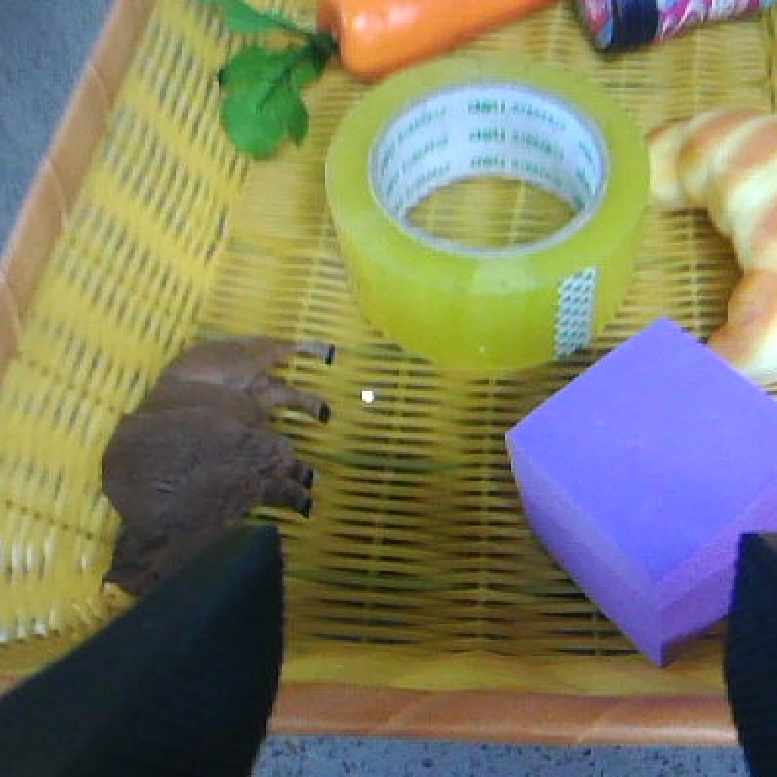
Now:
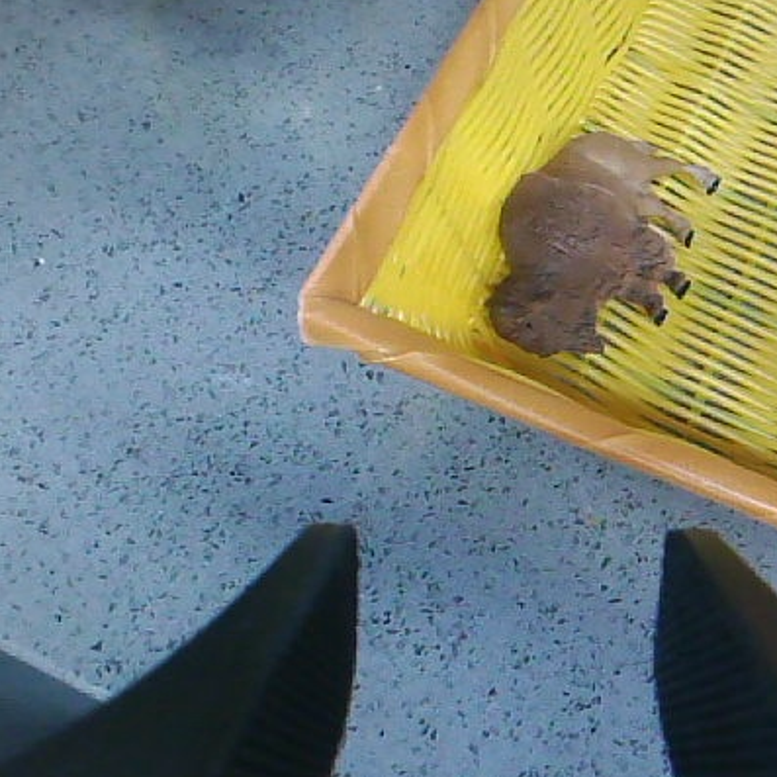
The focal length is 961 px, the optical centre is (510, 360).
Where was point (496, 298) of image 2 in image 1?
[115, 559]
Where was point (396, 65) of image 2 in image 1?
hidden
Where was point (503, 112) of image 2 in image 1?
[67, 370]
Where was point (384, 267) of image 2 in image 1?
out of view
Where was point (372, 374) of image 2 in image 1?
hidden
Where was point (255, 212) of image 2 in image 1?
out of view
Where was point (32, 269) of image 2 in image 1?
out of view
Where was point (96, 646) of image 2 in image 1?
out of view
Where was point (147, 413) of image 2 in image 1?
out of view
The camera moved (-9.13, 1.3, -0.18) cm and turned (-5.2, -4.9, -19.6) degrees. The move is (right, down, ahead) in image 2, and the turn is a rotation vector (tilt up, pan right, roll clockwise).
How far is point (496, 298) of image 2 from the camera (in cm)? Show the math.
In image 1: (115, 559)
Lens distortion: small
With the camera's turn undone = (115, 559) rotated by (5.2, 4.9, 19.6) degrees = (182, 342)
Shift in x = 182 - 496 = -314 px
Pixels from centre = 182 - 510 = -328 px
Depth = (focal length * move right - pixels from centre * move ahead) / shift = (961 * (-9.13) - (-328) * (-0.18)) / (-314) = (-8773.93 - 59.04) / (-314) = -8832.97 / (-314) = 28.1 cm
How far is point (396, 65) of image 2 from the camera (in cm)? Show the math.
In image 1: hidden, so can't triangulate
Depth by eye: about 36.4 cm
